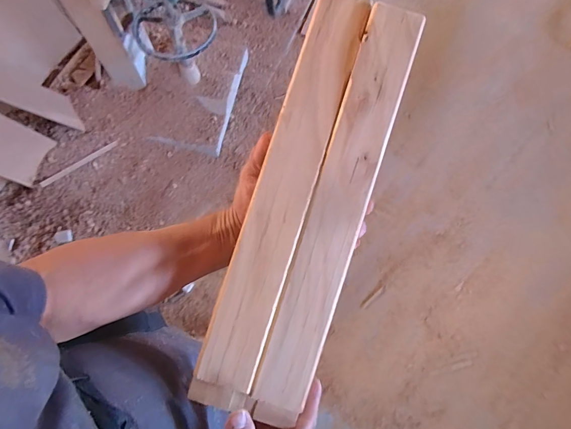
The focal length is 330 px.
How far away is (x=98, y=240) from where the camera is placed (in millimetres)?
361

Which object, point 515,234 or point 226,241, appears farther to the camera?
point 515,234

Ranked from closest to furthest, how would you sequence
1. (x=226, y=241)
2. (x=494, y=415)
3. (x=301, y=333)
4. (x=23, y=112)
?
(x=301, y=333) → (x=226, y=241) → (x=494, y=415) → (x=23, y=112)

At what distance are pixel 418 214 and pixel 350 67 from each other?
4.197 ft

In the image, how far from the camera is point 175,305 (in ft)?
4.496

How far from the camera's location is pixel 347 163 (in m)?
0.347

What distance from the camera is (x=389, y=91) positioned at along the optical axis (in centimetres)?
34.8

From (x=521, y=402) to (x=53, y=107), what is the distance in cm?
227.2

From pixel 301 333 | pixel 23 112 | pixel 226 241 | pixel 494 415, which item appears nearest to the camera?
pixel 301 333

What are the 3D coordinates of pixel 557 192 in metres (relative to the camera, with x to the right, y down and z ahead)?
(1.242, -0.101, 1.550)

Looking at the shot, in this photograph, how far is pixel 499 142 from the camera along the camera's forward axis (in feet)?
5.393

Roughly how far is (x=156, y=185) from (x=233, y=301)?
1.306m

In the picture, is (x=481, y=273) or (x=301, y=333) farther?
(x=481, y=273)

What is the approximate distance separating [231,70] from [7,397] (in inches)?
63.80

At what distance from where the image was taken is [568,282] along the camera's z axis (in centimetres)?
138.2

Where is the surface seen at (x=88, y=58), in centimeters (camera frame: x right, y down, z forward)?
(-102.0, -80.7, 168.4)

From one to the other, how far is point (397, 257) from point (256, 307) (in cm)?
124.3

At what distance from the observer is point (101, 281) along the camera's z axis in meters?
0.333

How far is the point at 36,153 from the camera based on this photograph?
1353mm

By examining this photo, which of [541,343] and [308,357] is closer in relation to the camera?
[308,357]

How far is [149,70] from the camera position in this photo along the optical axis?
148.8 centimetres

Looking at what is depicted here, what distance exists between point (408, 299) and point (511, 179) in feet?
2.550

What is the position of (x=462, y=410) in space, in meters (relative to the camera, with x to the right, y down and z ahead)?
(0.650, 0.717, 1.265)
